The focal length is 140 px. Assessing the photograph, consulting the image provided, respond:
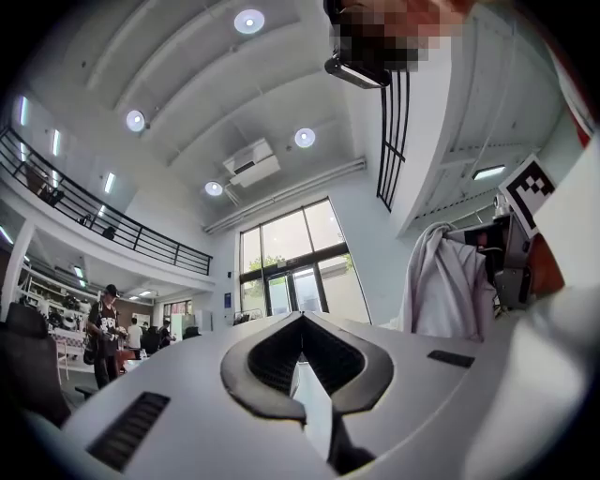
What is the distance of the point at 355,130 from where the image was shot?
3.073 meters

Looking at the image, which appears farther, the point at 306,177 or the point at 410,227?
the point at 306,177

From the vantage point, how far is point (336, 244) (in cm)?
391.7

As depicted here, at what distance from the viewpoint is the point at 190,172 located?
4.104 metres

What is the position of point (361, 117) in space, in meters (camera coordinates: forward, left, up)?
(2.722, -1.539, 3.128)

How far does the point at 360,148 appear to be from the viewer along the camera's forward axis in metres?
3.568

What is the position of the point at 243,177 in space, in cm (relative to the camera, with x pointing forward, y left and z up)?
(409.9, 180.9, 203.7)

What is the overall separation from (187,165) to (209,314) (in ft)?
17.239

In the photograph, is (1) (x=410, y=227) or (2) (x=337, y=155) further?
(2) (x=337, y=155)

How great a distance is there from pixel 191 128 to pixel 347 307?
22.379ft

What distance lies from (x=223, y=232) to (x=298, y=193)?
11.051ft

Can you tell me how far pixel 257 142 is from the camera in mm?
3309

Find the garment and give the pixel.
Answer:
[451, 282]

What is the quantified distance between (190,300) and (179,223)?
10.400 ft

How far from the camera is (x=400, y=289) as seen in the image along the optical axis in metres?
2.761

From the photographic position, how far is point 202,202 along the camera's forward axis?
5.320m

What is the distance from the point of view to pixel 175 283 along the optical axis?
3.317 metres

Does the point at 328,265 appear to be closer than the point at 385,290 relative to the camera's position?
No
